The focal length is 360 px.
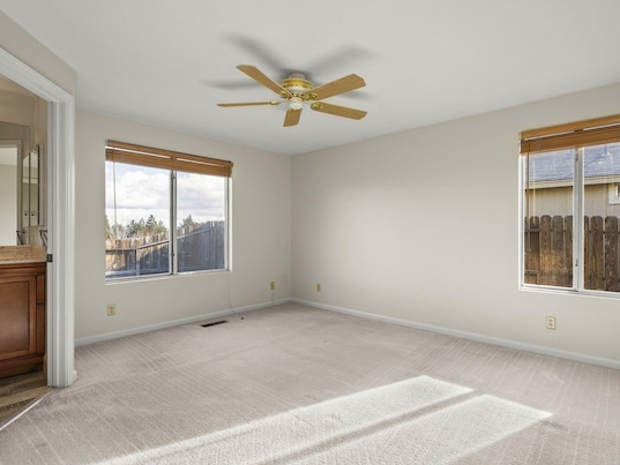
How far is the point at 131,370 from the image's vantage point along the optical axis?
308cm

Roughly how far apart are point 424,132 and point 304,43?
2.33m

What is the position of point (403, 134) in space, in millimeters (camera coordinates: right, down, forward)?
(1175, -1228, 4457)

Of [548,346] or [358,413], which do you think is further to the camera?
[548,346]

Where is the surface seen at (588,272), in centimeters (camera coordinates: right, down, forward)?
(255, 37, 320)

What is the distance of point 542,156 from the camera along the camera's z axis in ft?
11.3

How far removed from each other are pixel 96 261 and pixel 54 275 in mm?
1268

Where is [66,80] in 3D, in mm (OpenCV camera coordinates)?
(-1828, -1147, 2761)

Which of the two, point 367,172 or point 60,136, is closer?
point 60,136

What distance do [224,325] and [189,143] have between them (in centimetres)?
235

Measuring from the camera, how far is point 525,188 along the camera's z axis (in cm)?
352

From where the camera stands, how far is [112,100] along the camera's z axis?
3517mm

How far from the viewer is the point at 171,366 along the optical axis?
3181 millimetres

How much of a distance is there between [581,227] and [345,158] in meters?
2.93

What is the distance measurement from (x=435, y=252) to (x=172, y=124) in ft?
11.2

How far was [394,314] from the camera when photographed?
4.55 m

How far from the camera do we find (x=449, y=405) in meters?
2.42

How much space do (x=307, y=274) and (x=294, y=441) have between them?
3651 millimetres

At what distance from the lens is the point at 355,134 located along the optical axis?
15.2ft

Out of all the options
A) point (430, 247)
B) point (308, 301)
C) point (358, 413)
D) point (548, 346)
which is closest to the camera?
point (358, 413)

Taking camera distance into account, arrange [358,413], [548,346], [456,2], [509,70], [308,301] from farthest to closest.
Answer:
[308,301]
[548,346]
[509,70]
[358,413]
[456,2]

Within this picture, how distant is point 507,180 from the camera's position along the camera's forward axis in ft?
11.7

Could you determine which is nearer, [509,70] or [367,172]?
[509,70]
